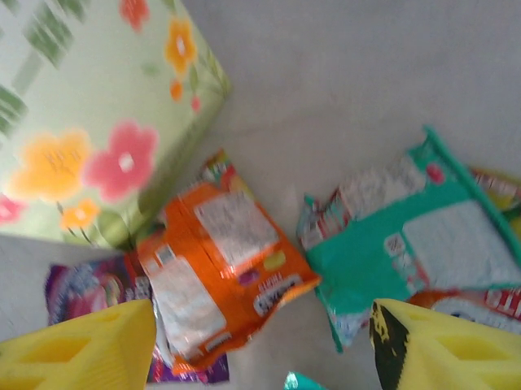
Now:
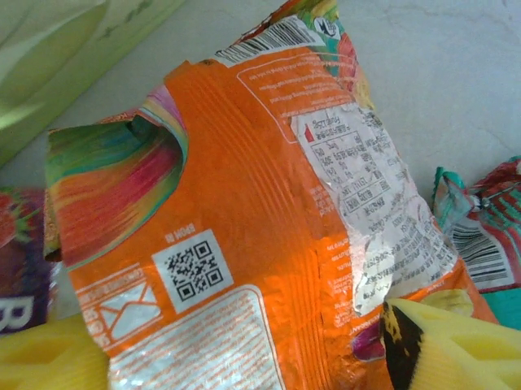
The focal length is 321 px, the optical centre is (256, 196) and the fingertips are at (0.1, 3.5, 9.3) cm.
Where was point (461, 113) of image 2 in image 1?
[319, 164]
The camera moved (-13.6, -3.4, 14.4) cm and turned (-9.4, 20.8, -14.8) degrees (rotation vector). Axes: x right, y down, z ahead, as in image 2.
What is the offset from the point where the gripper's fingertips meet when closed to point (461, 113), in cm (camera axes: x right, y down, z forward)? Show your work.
Match in image 1: (319, 164)
Lens distortion: small
With the camera's turn undone = (319, 164) rotated by (9.4, -20.8, 14.8) degrees = (216, 112)
Disparity in x = 216 - 461 = -245 px
Pixels from centre = 216 - 256 = -40 px
Depth = (focal length · move right - pixels from centre · move ahead) / disparity = (321 · (-13.6) - (-40) · 14.4) / (-245) = (-4365.6 - (-576)) / (-245) = -3789.6 / (-245) = 15.5 cm
Right of the camera = (x - centre x) · depth / focal length = (461 - 256) · 15.5 / 321 = 9.9 cm
Down from the camera = (y - centre y) · depth / focal length = (113 - 196) · 15.5 / 321 = -4.0 cm
Offset = (right, down, depth) - fingertips = (9.9, -4.0, 15.5) - (0.1, 3.5, 9.3) = (9.8, -7.5, 6.2) cm
Would closing now pinch that exact spot? no
